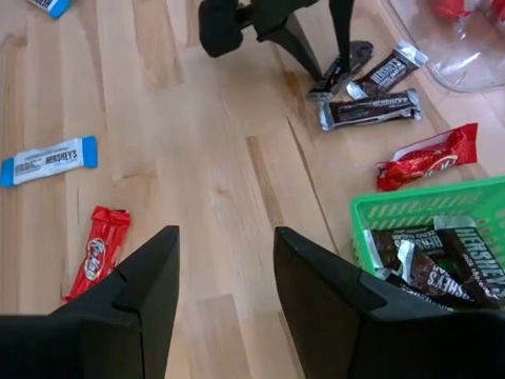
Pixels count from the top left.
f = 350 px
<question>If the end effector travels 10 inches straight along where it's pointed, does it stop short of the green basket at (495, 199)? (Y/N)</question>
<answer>N</answer>
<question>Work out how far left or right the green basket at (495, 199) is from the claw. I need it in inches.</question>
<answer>right by 7 inches</answer>
